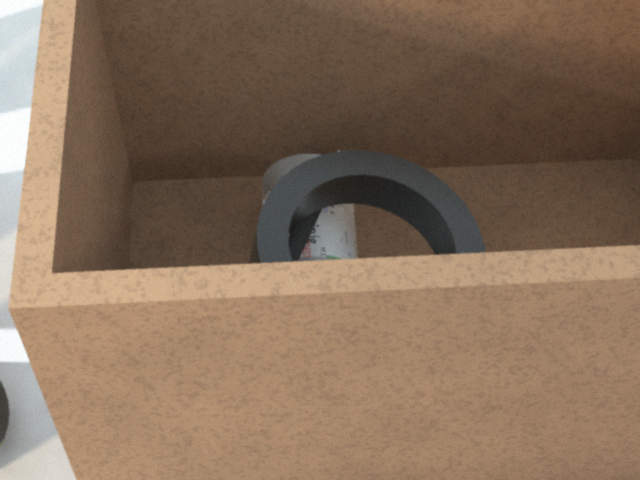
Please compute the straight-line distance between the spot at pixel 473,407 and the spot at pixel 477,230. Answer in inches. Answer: around 3.8 in
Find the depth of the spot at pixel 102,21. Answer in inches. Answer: around 22.1 in
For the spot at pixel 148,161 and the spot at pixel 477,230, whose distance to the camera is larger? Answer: the spot at pixel 148,161
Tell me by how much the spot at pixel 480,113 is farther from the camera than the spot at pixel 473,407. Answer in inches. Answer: around 5.4 in
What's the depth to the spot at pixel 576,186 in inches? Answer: around 25.7 in
